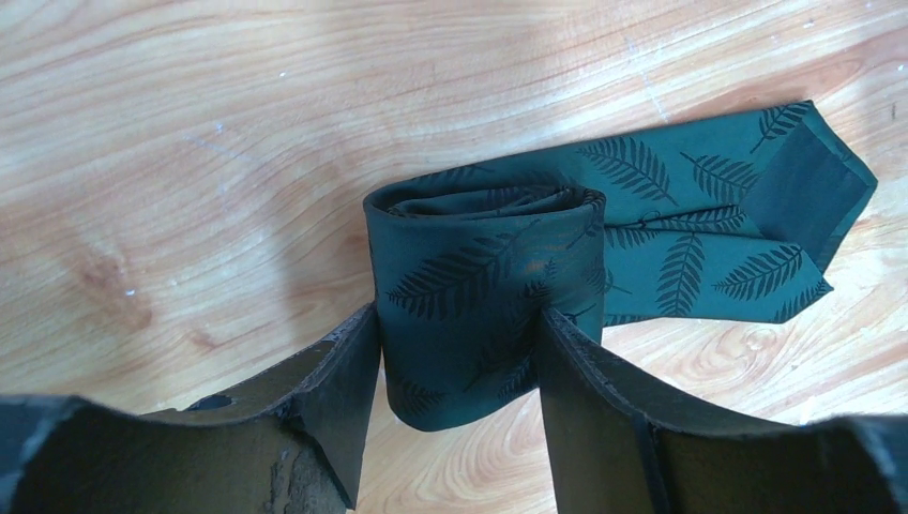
Tell me how much farther the gripper must advance to line up with the dark green leaf-printed fabric necktie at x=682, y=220.
(1) 41 mm
(2) 73 mm
(1) 41 mm

Q: lateral offset of the dark green leaf-printed fabric necktie from the end effector's fingertips.
(1) right 84 mm
(2) left 84 mm
(1) right 84 mm

